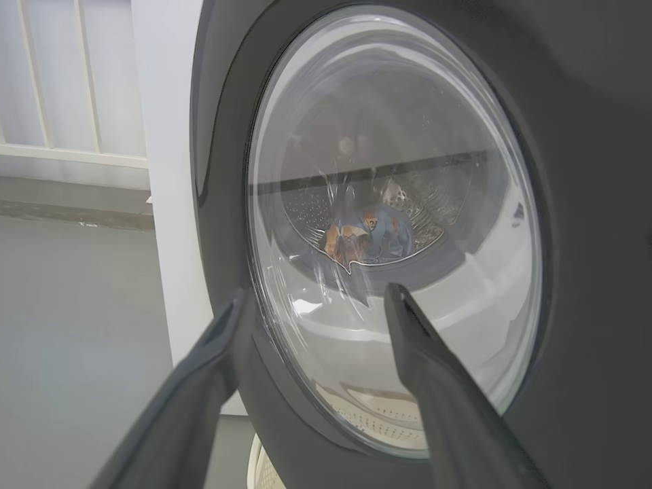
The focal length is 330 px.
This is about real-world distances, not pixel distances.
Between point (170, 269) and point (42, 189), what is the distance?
106.6 cm

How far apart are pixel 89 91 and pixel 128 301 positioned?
63.3 centimetres

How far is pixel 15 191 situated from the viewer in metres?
1.09

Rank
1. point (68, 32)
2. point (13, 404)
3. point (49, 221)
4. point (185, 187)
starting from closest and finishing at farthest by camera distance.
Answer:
point (185, 187)
point (13, 404)
point (68, 32)
point (49, 221)

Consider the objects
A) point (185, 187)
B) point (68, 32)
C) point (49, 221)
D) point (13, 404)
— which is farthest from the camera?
point (49, 221)

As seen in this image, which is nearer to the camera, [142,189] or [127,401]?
[127,401]

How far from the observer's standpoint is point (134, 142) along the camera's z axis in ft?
3.42

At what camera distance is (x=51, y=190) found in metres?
1.13

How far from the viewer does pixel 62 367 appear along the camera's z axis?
64.4cm

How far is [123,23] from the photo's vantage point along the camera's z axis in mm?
875

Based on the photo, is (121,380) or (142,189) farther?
(142,189)

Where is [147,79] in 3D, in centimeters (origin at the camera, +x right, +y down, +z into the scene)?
(-18.6, -17.2, 33.6)

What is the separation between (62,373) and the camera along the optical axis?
2.071 feet

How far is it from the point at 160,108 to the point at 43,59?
3.039 ft

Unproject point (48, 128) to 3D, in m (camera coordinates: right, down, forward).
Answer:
(-0.869, -0.365, 0.998)

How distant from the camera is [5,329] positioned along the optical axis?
70.4 cm

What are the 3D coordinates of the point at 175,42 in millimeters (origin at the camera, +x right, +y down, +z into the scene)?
(-150, -202, 320)

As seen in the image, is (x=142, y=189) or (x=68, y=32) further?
(x=142, y=189)

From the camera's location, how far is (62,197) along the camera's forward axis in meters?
1.11

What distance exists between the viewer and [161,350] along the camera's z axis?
2.326ft

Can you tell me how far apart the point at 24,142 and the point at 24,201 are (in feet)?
0.63

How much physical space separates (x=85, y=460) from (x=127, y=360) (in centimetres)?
21.0

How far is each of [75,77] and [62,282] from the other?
595 mm
